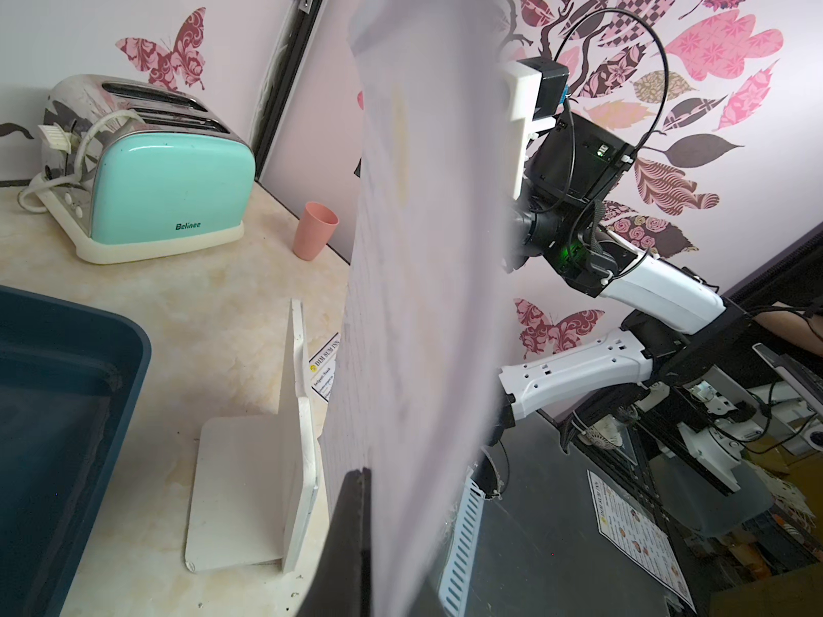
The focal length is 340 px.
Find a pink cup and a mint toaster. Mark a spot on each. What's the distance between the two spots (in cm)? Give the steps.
Pink cup: at (318, 221), depth ≈ 70.8 cm
Mint toaster: at (157, 196), depth ≈ 49.0 cm
Gap in the image plane ≈ 20.0 cm
Depth gap = 70.8 - 49.0 = 21.8 cm
Straight-line distance = sqrt(gap in the image plane^2 + depth gap^2) = sqrt(20.0^2 + 21.8^2) = 29.6 cm
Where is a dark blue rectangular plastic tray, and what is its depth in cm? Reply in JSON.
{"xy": [6, 374], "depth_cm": 34.9}
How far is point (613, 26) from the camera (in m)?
0.59
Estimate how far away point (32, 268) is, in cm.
44.4
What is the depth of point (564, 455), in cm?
75.3
